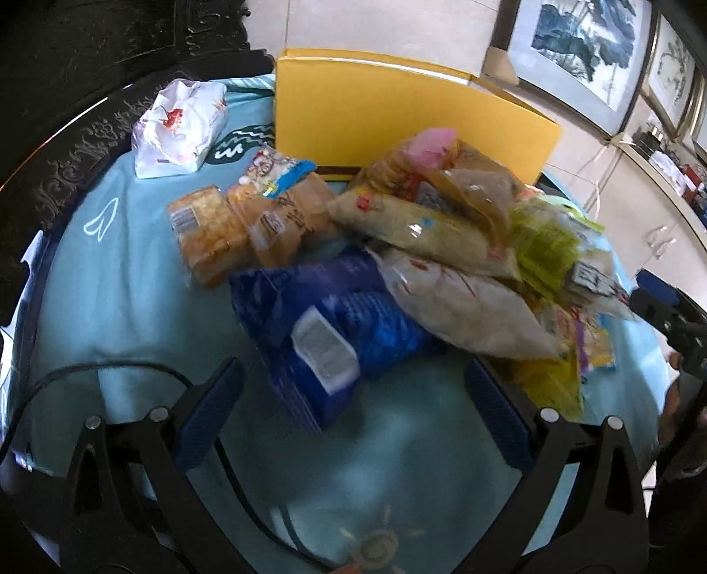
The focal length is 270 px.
camera to the spot at pixel x=277, y=131 longer than camera to the spot at pixel x=556, y=286? Answer yes or no.
=> Yes.
camera to the spot at pixel x=292, y=473 longer than camera to the spot at pixel x=425, y=186? Answer yes or no.
=> No.
camera to the spot at pixel x=524, y=422 longer than camera to the spot at pixel x=240, y=443? Answer yes or no.
=> No.
Is the spot at pixel x=378, y=437 less than 0.07 m away from where the picture was taken? Answer yes or no.
=> No.
Please estimate how far the spot at pixel x=240, y=443 lies from the spot at pixel x=277, y=131. Round it.
=> Just about 0.23 m.
If you measured straight from the spot at pixel x=556, y=286 to the spot at pixel x=425, y=186 with a ruler, what would you get? Round it.
=> About 0.11 m, straight-line.
